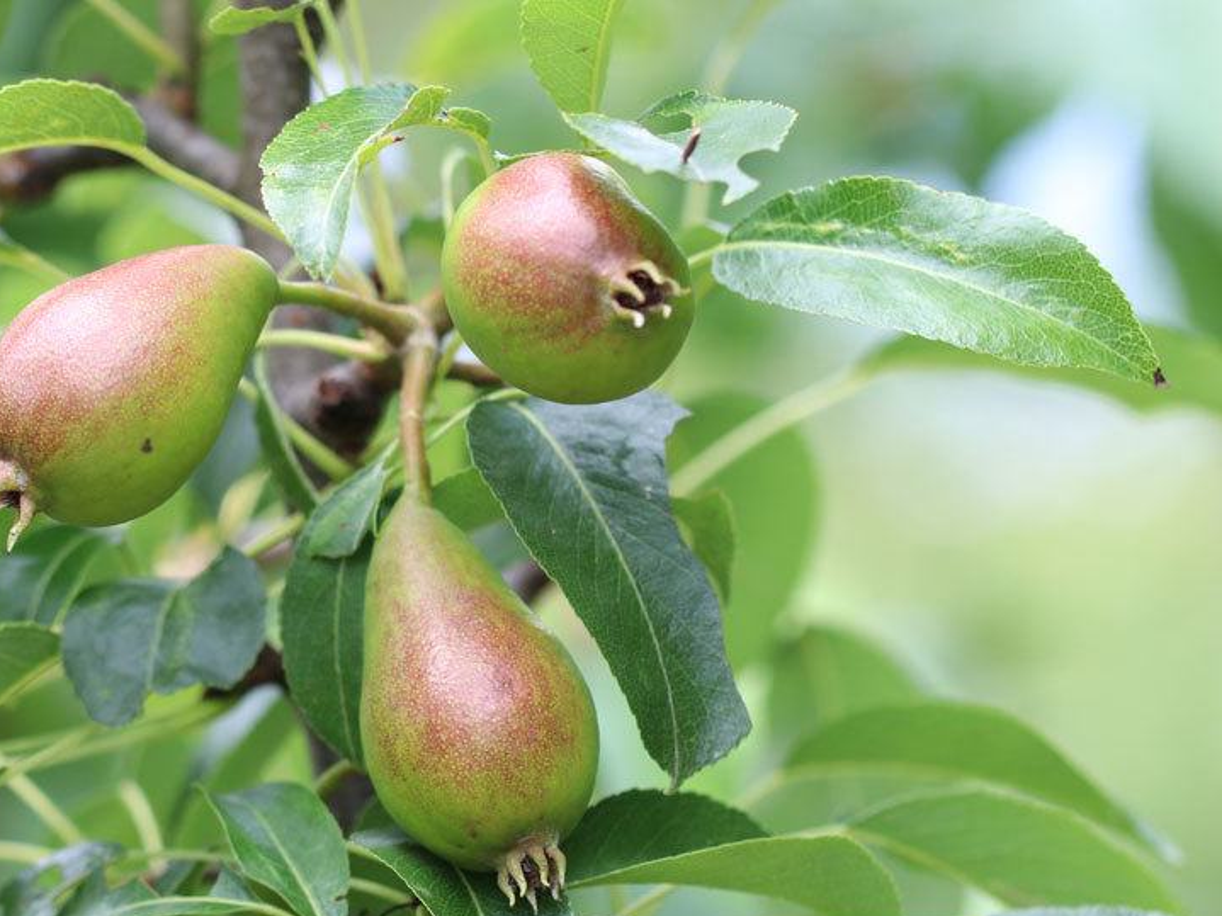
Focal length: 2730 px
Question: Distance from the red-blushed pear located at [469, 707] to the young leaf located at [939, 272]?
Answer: 3.4 inches

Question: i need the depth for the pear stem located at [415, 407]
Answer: 15.6 inches

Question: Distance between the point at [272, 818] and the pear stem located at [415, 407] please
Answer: 2.5 inches

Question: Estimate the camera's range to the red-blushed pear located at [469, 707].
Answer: 14.0 inches

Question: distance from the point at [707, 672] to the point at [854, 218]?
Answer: 2.6 inches

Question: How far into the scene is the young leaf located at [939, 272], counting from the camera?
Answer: 14.3 inches

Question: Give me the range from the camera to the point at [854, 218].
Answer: 14.7 inches

